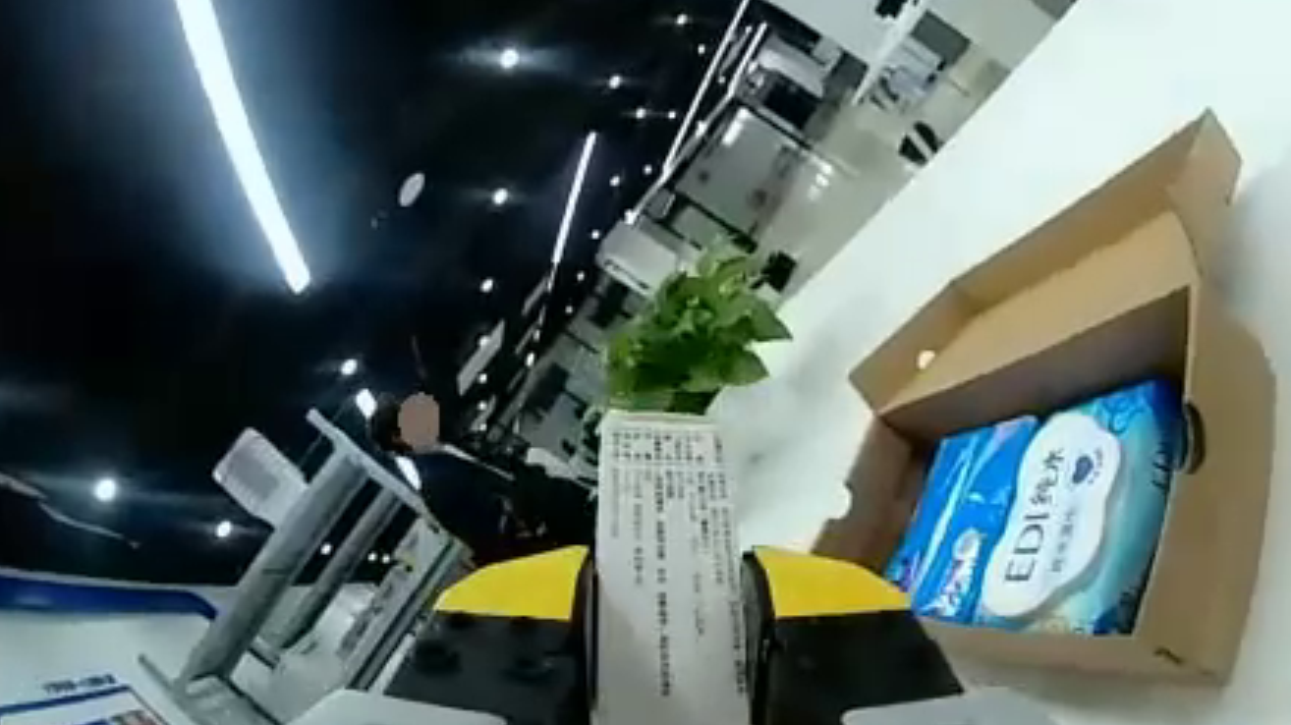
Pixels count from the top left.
**The small green plant or the soft packs, farther from camera?**
the small green plant

**teleop here, will the small green plant fit between the pads at 13cm open? Reply YES or NO.**
NO

**Determine the length of the small green plant.**
29.9cm

